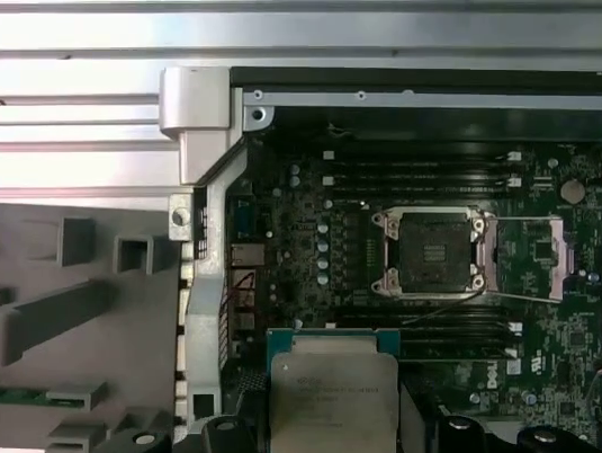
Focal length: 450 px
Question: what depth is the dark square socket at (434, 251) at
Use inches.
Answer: 14.3

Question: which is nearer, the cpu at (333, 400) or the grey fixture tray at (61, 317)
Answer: cpu

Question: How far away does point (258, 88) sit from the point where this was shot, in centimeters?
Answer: 21.5

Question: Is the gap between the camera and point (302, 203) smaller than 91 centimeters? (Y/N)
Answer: Y.

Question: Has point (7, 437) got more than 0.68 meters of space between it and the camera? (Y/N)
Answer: N.

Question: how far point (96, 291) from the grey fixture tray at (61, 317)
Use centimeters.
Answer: 5.9

